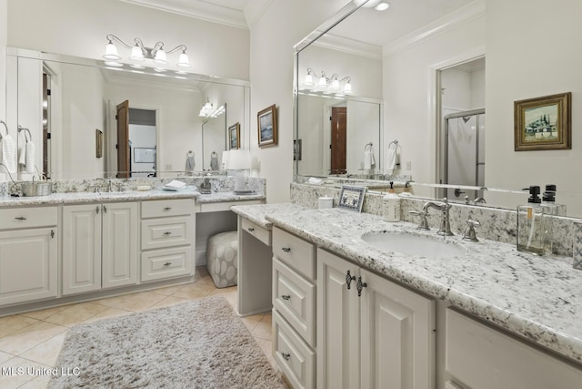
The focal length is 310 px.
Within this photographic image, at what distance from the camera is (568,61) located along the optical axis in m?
0.94

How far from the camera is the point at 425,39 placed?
1.46 m

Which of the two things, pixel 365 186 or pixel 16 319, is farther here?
pixel 16 319

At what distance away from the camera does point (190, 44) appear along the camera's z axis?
3.34 metres

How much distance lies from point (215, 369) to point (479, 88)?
72.9 inches

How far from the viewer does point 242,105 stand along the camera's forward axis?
3609mm

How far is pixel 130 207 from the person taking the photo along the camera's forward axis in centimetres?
267

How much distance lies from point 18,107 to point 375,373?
11.0 feet

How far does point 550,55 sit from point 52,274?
3234 millimetres

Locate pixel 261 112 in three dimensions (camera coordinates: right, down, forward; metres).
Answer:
(-0.31, -0.86, 3.26)

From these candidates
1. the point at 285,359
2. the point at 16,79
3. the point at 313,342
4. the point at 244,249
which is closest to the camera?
the point at 313,342

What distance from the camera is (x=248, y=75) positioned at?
3.63 m

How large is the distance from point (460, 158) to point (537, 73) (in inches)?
15.6

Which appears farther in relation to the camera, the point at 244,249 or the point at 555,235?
the point at 244,249

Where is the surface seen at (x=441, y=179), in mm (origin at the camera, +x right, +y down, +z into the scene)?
(685, -66, 1406)

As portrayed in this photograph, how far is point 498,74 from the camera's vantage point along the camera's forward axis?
113 centimetres

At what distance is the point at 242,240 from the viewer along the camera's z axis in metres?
2.20

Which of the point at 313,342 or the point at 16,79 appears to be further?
the point at 16,79

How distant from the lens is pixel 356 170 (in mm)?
1973

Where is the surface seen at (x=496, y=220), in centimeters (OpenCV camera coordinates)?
(74, 9, 112)

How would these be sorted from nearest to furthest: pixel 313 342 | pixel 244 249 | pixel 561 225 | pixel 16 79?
pixel 561 225
pixel 313 342
pixel 244 249
pixel 16 79

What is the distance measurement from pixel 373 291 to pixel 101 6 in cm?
354

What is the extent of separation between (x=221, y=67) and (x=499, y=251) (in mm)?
3319
